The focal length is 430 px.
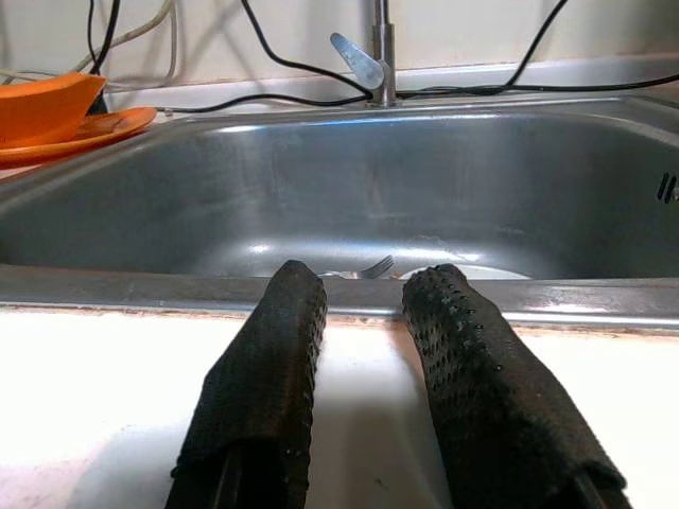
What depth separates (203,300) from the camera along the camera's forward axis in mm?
131

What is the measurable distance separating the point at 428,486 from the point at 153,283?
106mm

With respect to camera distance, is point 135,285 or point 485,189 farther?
point 485,189

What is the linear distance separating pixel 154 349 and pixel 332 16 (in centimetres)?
53.7

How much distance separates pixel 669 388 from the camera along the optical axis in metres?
0.092

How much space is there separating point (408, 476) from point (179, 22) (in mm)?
651

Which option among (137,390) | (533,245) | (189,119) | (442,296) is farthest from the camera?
(189,119)

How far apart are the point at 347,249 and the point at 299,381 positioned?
0.466 m

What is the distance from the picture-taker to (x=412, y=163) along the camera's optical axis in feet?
1.600

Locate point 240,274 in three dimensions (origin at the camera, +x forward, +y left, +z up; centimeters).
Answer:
(52.3, 12.3, -3.1)

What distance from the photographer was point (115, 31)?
58.7 cm

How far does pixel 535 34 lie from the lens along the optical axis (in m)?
0.514

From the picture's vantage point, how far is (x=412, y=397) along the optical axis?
9.6 cm

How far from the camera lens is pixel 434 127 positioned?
0.471 meters

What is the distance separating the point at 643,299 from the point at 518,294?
0.031 meters

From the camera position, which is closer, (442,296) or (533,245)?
(442,296)

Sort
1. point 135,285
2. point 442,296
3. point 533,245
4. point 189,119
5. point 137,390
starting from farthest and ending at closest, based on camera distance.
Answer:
point 189,119, point 533,245, point 135,285, point 137,390, point 442,296

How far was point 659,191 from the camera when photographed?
12.43 inches

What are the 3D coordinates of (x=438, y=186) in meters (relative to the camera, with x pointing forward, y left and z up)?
(0.492, -0.114, 0.074)

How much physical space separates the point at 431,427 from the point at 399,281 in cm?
4.9

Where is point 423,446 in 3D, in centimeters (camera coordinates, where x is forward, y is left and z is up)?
(8.4, -1.7, -4.0)

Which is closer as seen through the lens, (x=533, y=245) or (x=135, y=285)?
(x=135, y=285)

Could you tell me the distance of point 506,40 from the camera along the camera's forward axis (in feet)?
1.714
